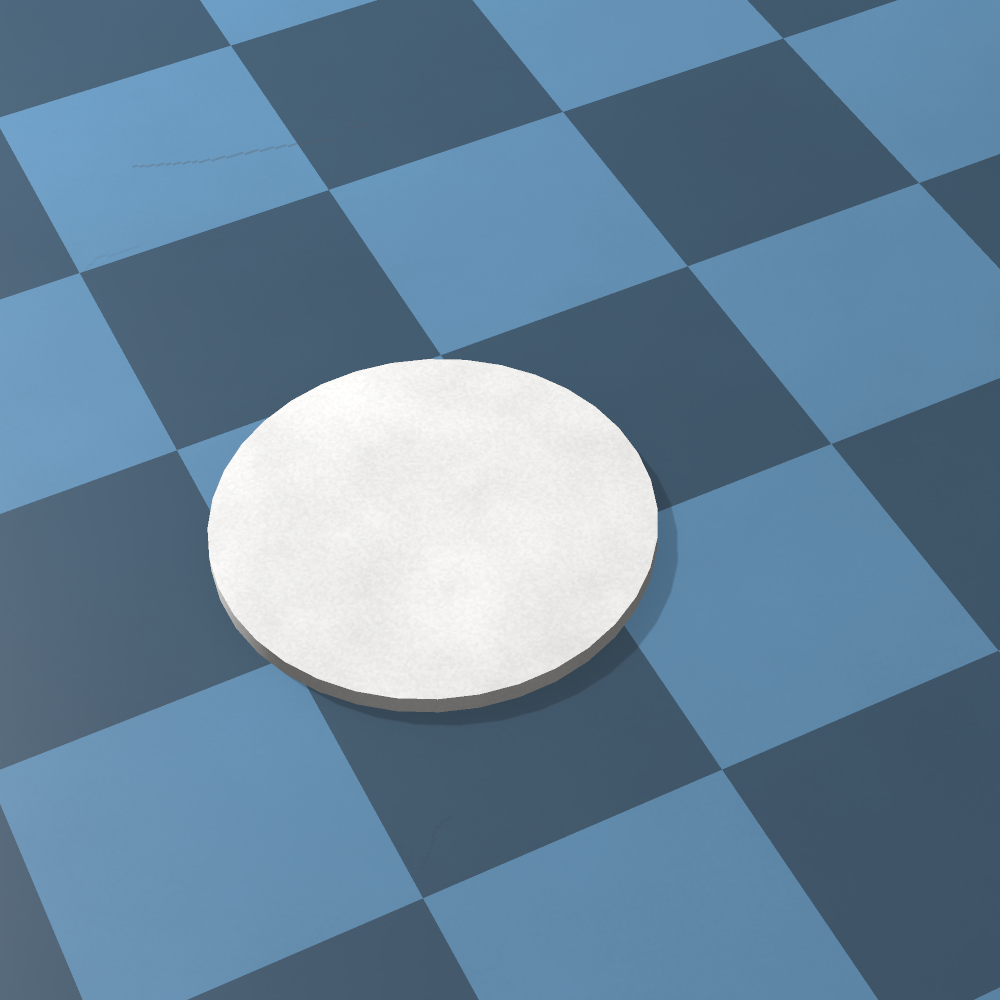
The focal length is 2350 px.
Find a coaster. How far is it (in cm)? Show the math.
Position in the image: (433, 535)
Edges: (208, 535), (656, 535)
Size in the image = 656 - 208 = 448 px
True size ≈ 8.7 cm
Depth = focal length * true size / size in the image = 2350 * 8.7 / 448 = 45.6 cm
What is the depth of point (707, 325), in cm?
49.6
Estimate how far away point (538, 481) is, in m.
0.463
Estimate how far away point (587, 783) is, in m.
0.420
